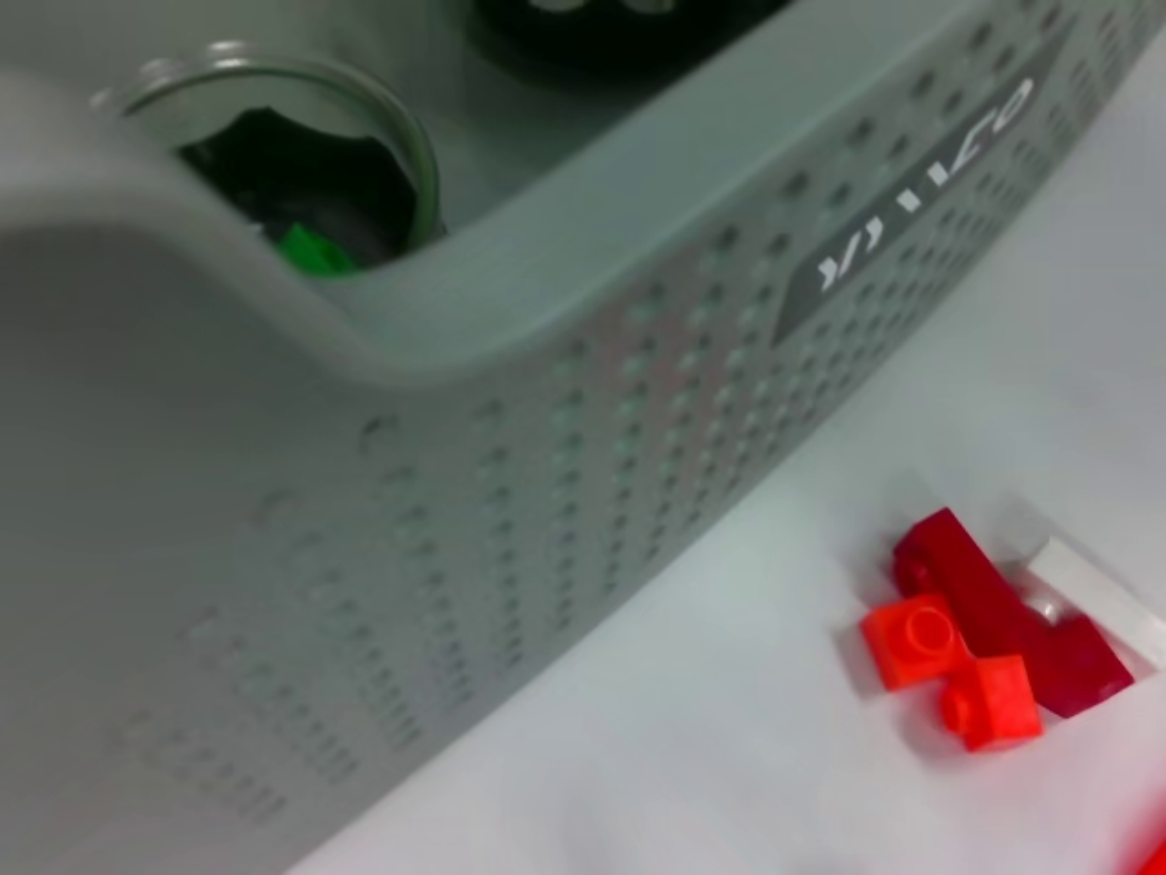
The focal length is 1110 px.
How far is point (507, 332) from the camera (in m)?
0.075
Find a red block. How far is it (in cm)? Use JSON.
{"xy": [917, 646], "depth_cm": 21.5}
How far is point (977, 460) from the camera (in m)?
0.246
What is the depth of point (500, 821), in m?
0.213
